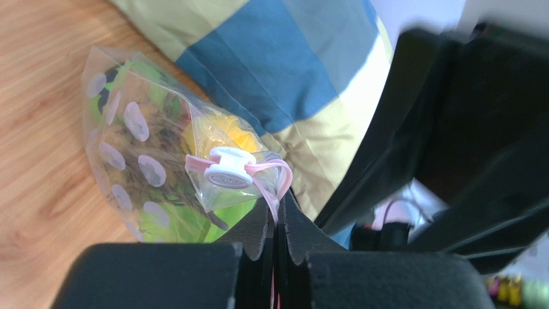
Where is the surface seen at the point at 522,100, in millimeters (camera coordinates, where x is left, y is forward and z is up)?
(-97, 110, 23)

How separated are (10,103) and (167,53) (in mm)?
154

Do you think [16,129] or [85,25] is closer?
[16,129]

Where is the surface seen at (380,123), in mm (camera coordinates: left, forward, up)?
(-53, 145, 18)

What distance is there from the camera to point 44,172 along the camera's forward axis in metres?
0.271

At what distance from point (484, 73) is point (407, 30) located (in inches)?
1.49

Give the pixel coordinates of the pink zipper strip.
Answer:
(258, 168)

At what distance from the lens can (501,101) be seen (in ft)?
0.385

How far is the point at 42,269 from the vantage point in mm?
266

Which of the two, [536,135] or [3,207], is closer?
[536,135]

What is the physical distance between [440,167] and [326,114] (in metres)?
0.229

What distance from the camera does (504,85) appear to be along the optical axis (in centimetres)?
11.4

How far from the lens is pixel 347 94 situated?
38.1cm

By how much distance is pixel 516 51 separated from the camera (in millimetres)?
106

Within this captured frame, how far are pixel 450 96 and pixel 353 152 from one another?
289mm

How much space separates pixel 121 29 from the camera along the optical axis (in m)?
0.326

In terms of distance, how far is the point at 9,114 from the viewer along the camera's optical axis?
0.843 feet

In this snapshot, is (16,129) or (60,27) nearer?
(16,129)
